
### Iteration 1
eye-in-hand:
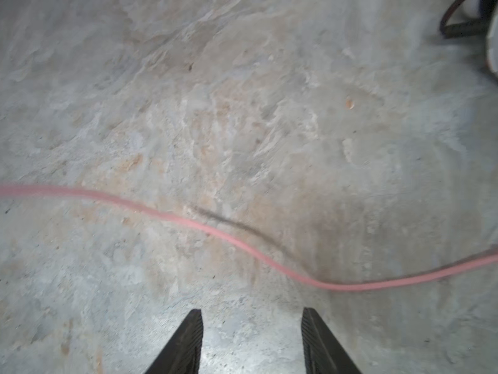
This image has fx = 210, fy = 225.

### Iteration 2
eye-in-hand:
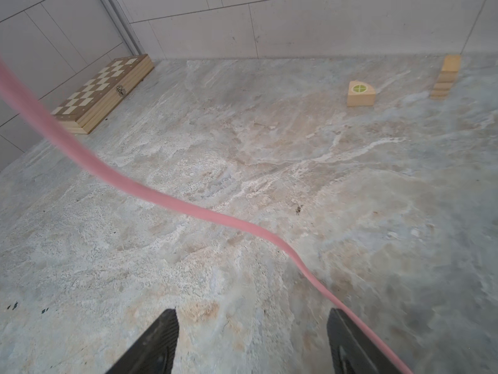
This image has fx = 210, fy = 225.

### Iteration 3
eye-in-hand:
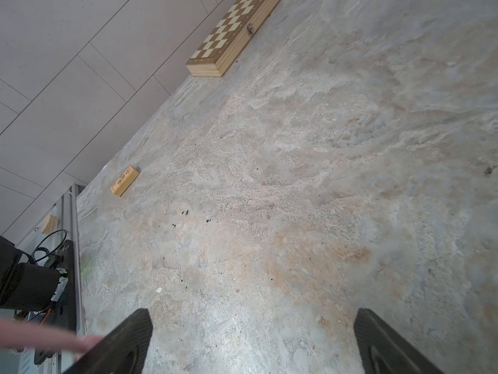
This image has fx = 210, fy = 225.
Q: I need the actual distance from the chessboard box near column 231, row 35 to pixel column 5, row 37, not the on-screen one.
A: approx. 428 millimetres
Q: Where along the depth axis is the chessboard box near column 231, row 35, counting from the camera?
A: approx. 475 millimetres
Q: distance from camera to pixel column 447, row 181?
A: approx. 176 millimetres
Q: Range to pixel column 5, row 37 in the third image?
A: approx. 423 millimetres
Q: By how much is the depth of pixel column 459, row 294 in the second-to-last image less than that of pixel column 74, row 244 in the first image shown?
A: 89 millimetres
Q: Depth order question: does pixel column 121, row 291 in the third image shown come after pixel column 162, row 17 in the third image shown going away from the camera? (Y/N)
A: N
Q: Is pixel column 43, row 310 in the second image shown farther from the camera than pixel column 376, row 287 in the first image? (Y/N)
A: Y
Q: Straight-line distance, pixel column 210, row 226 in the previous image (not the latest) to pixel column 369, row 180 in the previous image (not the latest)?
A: approx. 165 millimetres
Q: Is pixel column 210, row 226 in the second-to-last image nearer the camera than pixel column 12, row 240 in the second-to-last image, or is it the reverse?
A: pixel column 210, row 226 in the second-to-last image
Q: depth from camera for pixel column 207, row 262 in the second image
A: approx. 196 millimetres
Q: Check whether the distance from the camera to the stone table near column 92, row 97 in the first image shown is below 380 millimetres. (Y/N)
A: Y
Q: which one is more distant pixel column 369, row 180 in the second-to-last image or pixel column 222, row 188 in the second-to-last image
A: pixel column 222, row 188 in the second-to-last image
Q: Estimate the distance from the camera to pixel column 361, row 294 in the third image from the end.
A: approx. 151 millimetres
